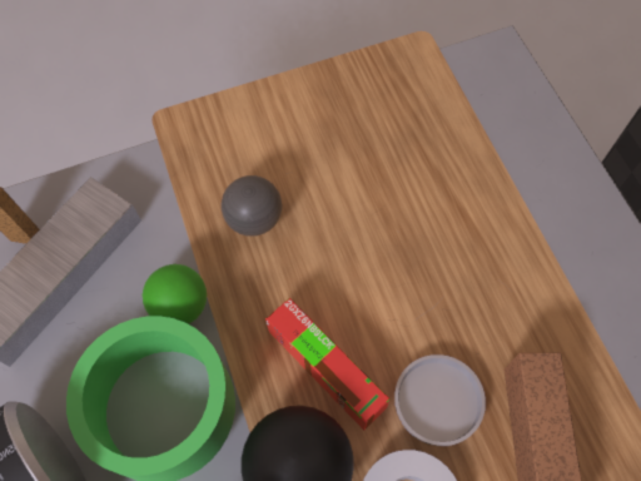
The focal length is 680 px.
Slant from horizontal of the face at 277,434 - 30°
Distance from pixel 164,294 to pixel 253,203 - 3 in
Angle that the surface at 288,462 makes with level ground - 9°
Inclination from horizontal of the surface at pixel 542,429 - 0°
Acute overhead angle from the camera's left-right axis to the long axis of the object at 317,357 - 46°
